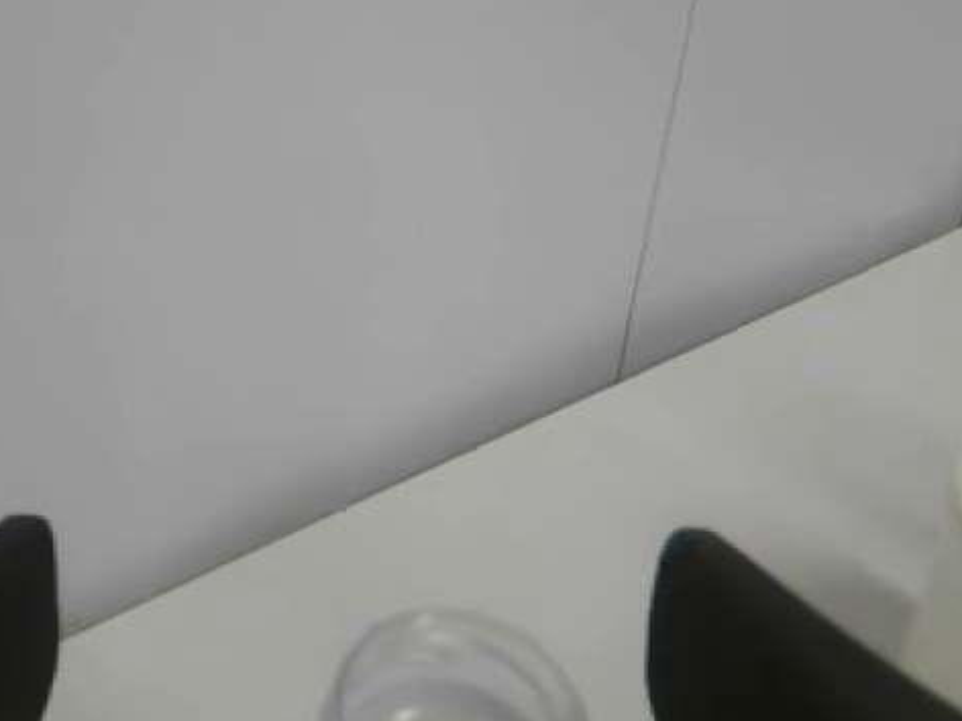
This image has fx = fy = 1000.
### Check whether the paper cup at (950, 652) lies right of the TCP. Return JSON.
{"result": true}

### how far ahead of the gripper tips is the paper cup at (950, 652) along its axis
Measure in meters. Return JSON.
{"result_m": 0.16}

